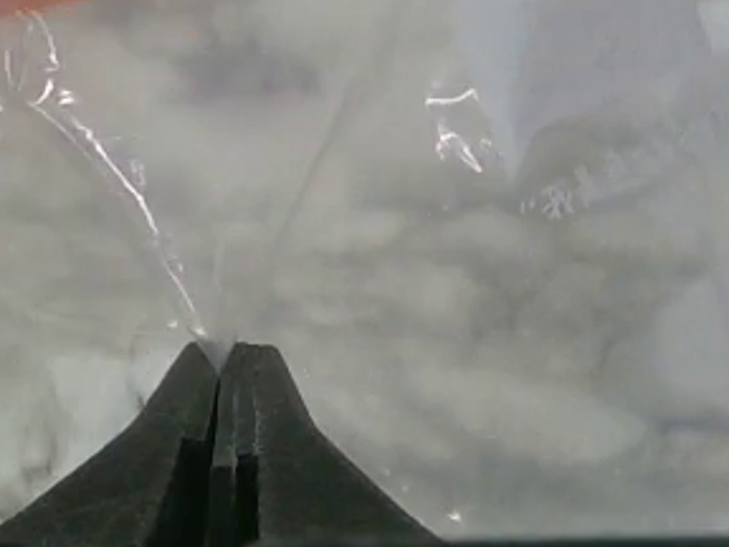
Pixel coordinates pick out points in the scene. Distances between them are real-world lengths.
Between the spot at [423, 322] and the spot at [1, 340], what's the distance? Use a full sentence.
In the real scene, the spot at [423, 322] and the spot at [1, 340] are separated by 0.177 meters, point to point.

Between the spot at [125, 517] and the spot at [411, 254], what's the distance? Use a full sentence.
In the real scene, the spot at [125, 517] and the spot at [411, 254] are separated by 0.271 meters, point to point.

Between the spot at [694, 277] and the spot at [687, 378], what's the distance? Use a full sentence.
In the real scene, the spot at [694, 277] and the spot at [687, 378] are separated by 0.031 meters, point to point.

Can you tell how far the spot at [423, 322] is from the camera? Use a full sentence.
From where the picture was taken, the spot at [423, 322] is about 0.342 meters away.

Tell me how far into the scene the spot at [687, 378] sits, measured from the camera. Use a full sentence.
From the lens, the spot at [687, 378] is about 0.312 meters away.

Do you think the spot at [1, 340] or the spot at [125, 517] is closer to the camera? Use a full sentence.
Of the spot at [1, 340] and the spot at [125, 517], the lower depth value goes to the spot at [125, 517].

